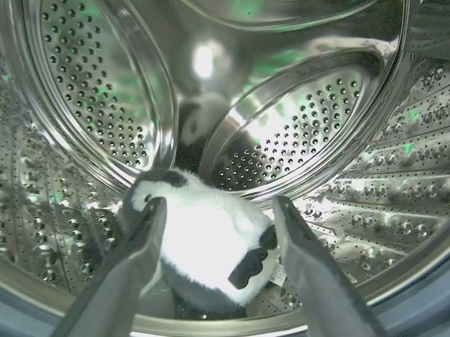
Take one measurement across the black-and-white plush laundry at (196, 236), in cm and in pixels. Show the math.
Actual span ~ 12.4 cm
Edge pixels: (172, 288), (220, 190)
Span in pixels = sqrt((220 - 172)**2 + (288 - 190)**2) = 109 px
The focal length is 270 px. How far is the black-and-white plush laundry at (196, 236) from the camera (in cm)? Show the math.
Distance = focal length * actual span / span in pixels = 270 * 12.4 / 109 = 30.7 cm
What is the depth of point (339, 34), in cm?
36.1
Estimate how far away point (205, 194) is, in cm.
32.4
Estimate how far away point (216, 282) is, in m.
0.279
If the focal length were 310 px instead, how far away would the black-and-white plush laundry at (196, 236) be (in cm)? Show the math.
Distance = focal length * actual span / span in pixels = 310 * 12.4 / 109 = 35.3 cm
